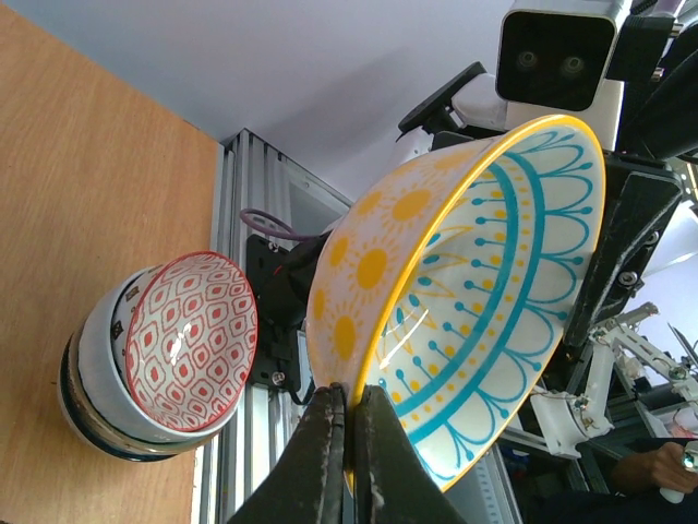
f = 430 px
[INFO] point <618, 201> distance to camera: 6.4 inches
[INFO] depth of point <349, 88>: 25.3 inches
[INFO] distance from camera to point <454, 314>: 6.8 inches
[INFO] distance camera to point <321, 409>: 3.0 inches
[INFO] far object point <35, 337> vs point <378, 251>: Point <35, 337>
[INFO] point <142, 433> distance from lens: 9.7 inches
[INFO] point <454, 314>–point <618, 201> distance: 3.0 inches
